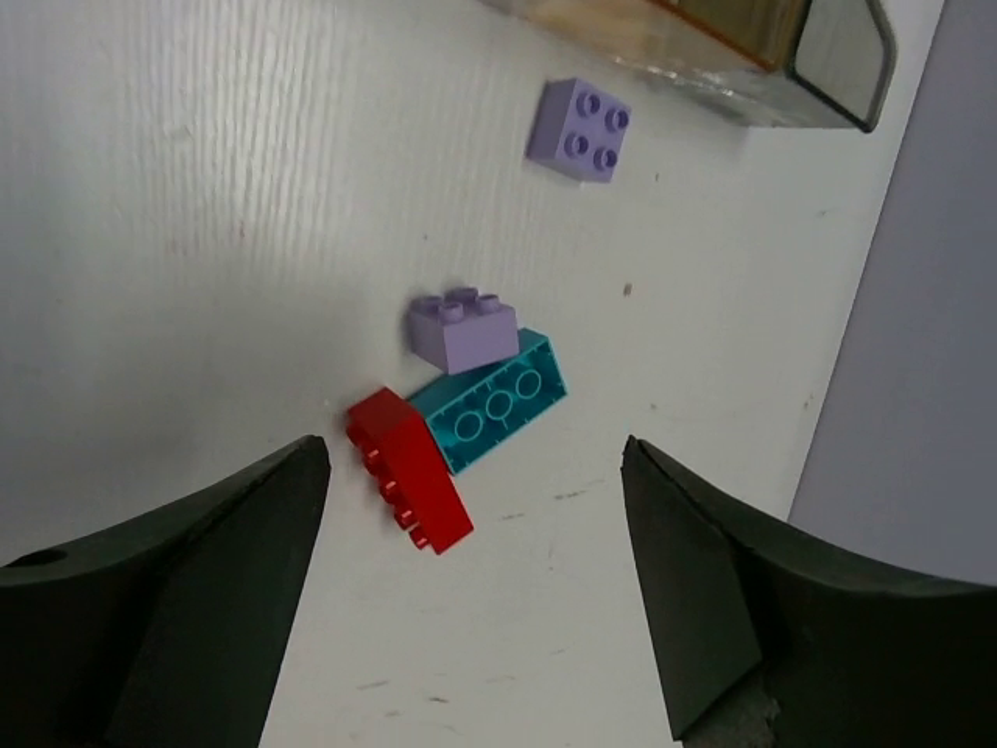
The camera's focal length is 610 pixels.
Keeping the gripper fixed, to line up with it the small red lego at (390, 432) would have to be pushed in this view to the right.
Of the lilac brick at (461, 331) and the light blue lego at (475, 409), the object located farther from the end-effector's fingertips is the light blue lego.
